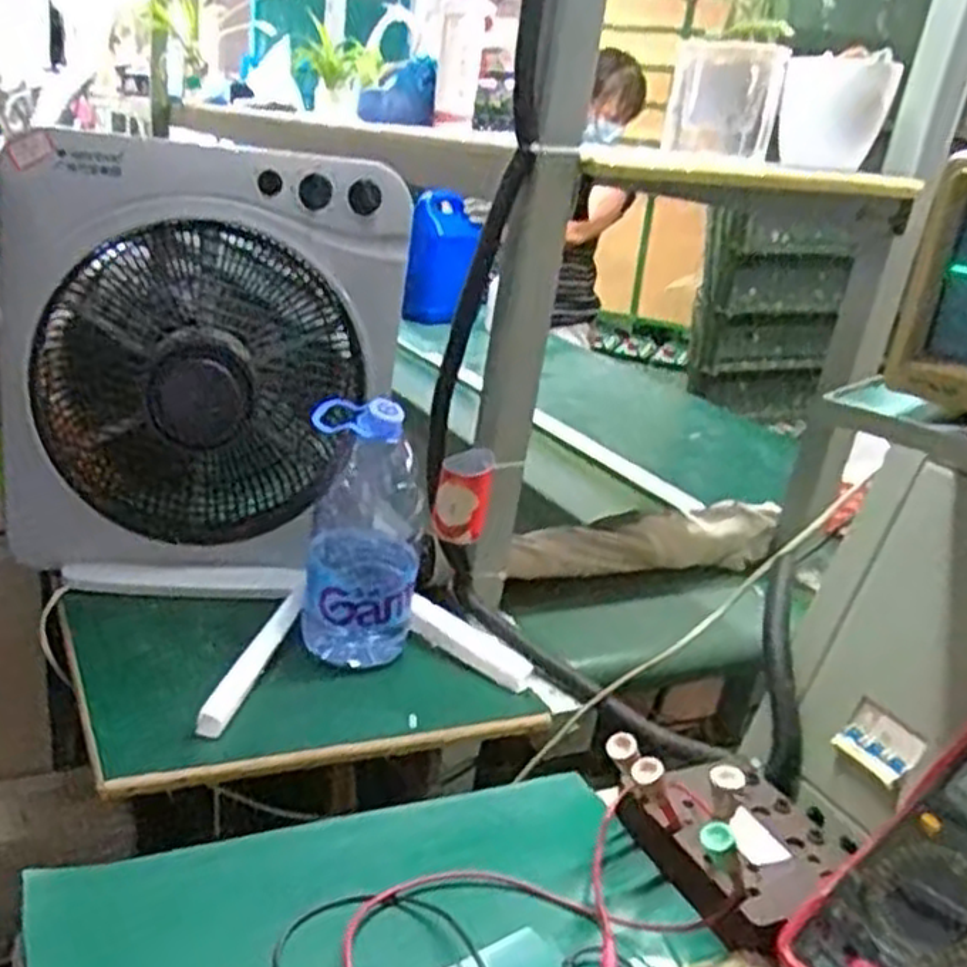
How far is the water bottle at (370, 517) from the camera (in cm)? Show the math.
Edges: (387, 397), (344, 670)
True size ≈ 25.2 cm
Size in pixels = sqrt((387 - 344)^2 + (670 - 397)^2) = 276 px
Focal length ≈ 940 px
Depth = focal length * true size / size in pixels = 940 * 25.2 / 276 = 85.8 cm
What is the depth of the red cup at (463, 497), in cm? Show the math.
Edges: (471, 448), (454, 546)
True size ≈ 9.7 cm
Size in pixels = sqrt((471 - 454)^2 + (546 - 448)^2) = 99 px
Depth = focal length * true size / size in pixels = 940 * 9.7 / 99 = 92.1 cm
